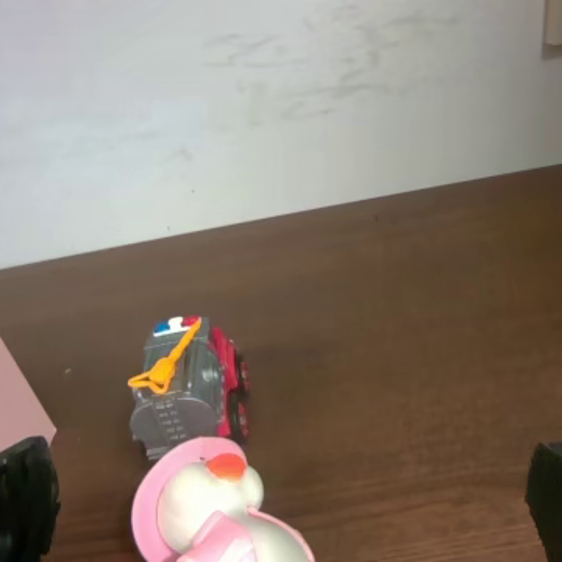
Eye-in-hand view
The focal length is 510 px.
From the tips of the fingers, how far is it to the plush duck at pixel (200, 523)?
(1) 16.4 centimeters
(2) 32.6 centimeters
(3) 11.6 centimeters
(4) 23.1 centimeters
(1) 16.4 centimeters
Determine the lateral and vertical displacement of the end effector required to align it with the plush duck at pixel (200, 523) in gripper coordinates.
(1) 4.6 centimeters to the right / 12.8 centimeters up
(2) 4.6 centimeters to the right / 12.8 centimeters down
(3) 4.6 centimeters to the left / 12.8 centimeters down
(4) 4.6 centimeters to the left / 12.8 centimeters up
(3) 4.6 centimeters to the left / 12.8 centimeters down
